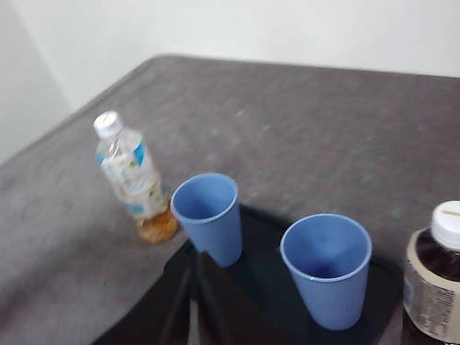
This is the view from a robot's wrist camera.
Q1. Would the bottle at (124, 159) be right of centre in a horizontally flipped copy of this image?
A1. Yes.

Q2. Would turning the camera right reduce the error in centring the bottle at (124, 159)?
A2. No.

